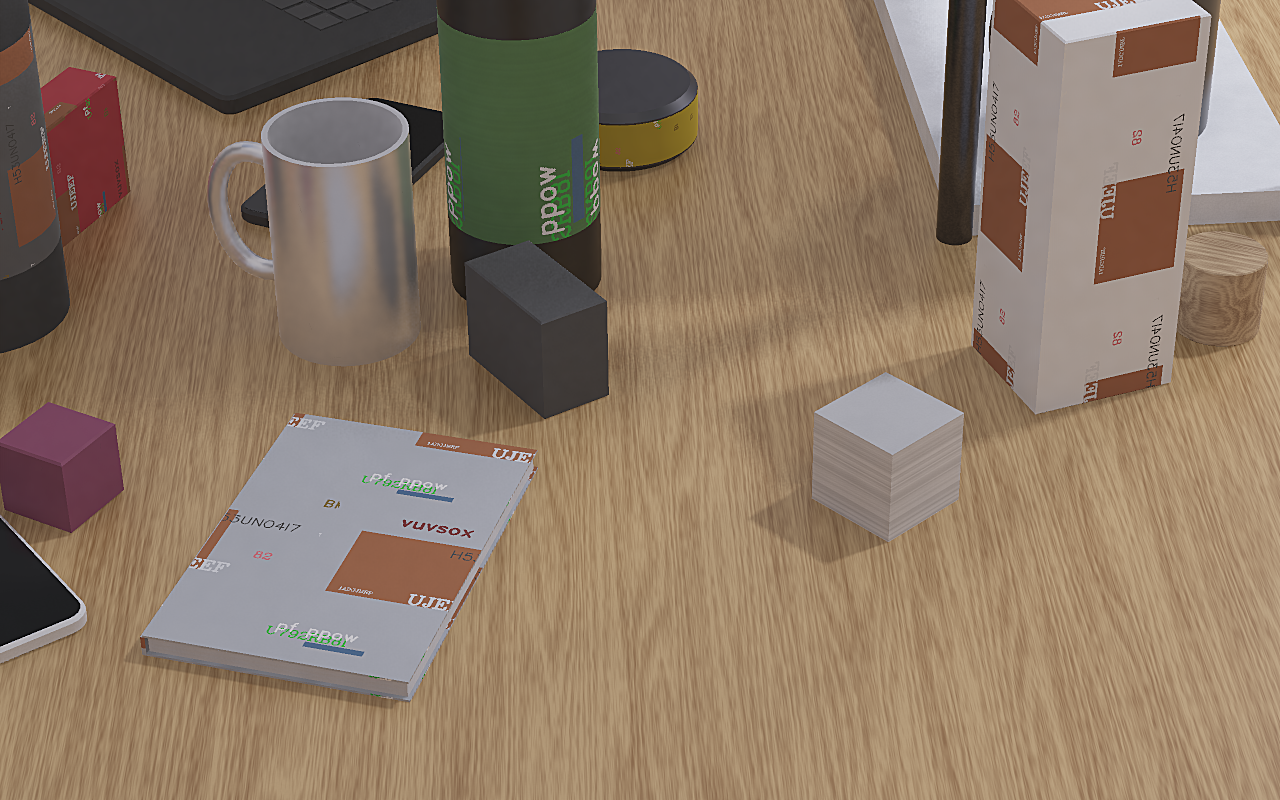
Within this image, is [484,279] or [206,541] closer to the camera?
[206,541]

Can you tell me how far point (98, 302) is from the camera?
1.418 m

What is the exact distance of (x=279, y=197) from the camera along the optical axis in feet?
4.356

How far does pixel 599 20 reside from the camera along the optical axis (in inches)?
66.15

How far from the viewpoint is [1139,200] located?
1280mm

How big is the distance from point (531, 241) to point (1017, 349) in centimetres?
24.2

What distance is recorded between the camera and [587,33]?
1.342 metres

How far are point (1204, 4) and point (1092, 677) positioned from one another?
0.450m

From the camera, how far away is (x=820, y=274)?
4.703 feet

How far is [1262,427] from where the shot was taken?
1315 mm

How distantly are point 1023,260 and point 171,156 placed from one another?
49.9 cm

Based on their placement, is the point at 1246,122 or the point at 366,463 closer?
the point at 366,463

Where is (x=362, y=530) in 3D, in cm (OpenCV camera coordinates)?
(-12.1, 5.7, 123.6)

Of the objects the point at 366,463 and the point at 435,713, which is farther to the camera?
the point at 366,463

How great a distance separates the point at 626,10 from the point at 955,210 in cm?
32.8

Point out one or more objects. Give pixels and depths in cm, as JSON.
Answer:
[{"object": "book", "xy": [344, 557], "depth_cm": 122.0}]

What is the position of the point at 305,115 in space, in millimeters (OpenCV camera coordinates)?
(-160, -136, 1360)

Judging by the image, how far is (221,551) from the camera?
1.224 metres
